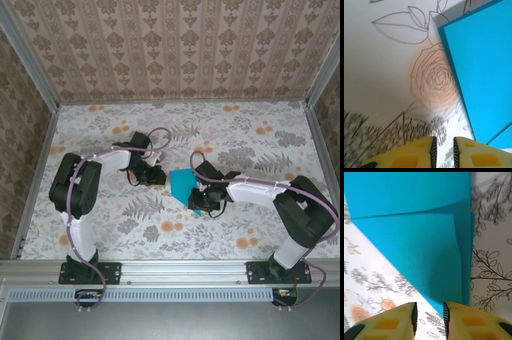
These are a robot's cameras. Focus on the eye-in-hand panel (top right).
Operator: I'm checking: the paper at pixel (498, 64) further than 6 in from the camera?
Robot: no
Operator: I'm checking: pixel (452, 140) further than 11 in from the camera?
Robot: no
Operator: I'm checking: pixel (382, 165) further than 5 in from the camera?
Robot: no
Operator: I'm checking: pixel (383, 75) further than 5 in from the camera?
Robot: no
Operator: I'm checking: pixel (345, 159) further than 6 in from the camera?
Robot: no
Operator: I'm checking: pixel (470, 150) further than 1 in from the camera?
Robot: yes
